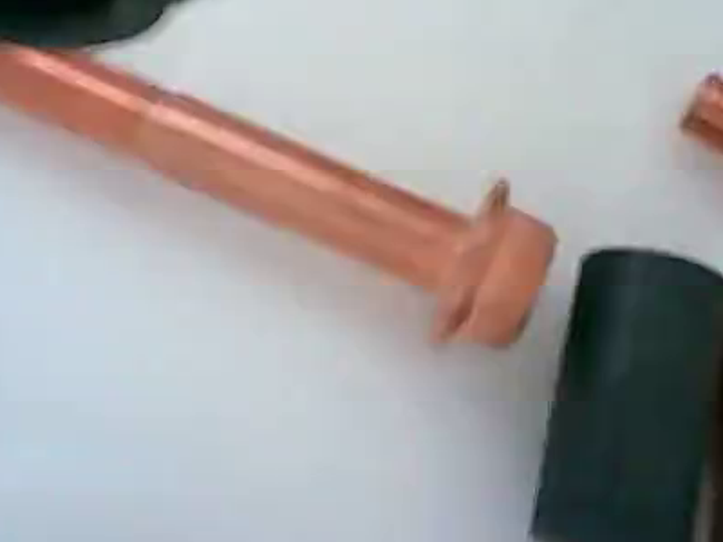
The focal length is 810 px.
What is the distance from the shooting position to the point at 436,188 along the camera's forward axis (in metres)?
0.215

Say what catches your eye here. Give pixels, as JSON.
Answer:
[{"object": "loose sleeve", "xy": [629, 411]}, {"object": "bolt", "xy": [234, 174]}]

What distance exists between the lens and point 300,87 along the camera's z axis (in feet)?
0.691

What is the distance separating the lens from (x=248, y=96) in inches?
8.34

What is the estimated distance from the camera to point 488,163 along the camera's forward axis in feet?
0.693
